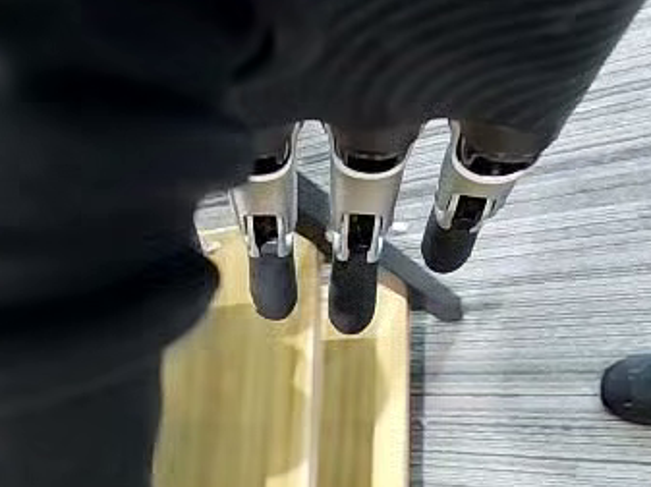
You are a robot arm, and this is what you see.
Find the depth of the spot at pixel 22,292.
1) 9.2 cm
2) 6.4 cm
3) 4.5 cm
3) 4.5 cm
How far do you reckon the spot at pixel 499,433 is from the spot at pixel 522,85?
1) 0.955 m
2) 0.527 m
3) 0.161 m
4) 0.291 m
2) 0.527 m
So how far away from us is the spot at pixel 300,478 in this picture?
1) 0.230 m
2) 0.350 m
2) 0.350 m
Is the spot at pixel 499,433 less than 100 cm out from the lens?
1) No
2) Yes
2) Yes
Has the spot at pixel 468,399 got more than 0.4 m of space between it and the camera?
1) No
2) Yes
2) Yes
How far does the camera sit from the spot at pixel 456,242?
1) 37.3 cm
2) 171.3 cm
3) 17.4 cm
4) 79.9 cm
3) 17.4 cm
